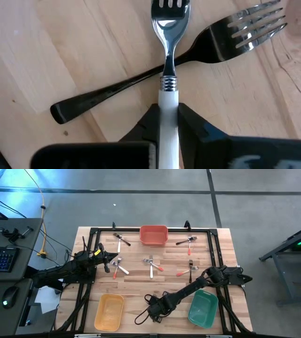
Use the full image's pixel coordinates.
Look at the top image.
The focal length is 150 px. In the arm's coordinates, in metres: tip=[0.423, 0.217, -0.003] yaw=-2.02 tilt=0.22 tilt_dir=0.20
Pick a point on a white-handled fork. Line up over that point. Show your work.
White-handled fork: pixel (168, 70)
Where the gripper would land: (168, 110)
Gap right in the picture ≈ 0.000 m
Gap up in the picture ≈ 0.030 m
Picture right, in the arm's axes = (cos(yaw), sin(yaw)) = (cos(-2.02), sin(-2.02)) = (-0.434, -0.901)
Picture up, in the arm's axes = (-sin(yaw), cos(yaw)) = (0.901, -0.434)
Move = gap right × picture right + gap up × picture up = 0.000 × (-0.434, -0.901) + 0.030 × (0.901, -0.434) = (0.027, -0.013) m
Goal = tip + move = (0.423, 0.217) + (0.027, -0.013) = (0.450, 0.204) m
Distance to move = √(0.027² + (-0.013)²) = 0.030 m
Lined up before the move (within 0.02 m)? 0.030 ≥ 0.02, so no
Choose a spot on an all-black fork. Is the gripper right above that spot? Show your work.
All-black fork: pixel (155, 70)
Where the gripper would land: (168, 110)
Gap right in the picture ≈ -0.009 m
Gap up in the picture ≈ 0.029 m
Picture right, in the arm's axes = (cos(yaw), sin(yaw)) = (cos(-2.02), sin(-2.02)) = (-0.434, -0.901)
Picture up, in the arm's axes = (-sin(yaw), cos(yaw)) = (0.901, -0.434)
Move = gap right × picture right + gap up × picture up = -0.009 × (-0.434, -0.901) + 0.029 × (0.901, -0.434) = (0.030, -0.004) m
Goal = tip + move = (0.423, 0.217) + (0.030, -0.004) = (0.453, 0.213) m
Distance to move = √(0.030² + (-0.004)²) = 0.030 m
Lined up (within 0.02 m)? 0.030 ≥ 0.02, so no
